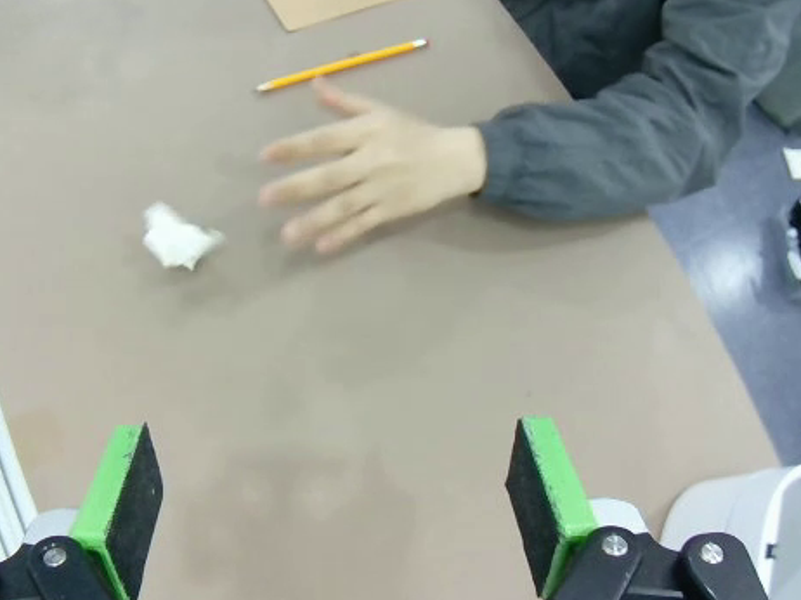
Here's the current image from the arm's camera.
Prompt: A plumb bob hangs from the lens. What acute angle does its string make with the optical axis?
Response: 21°

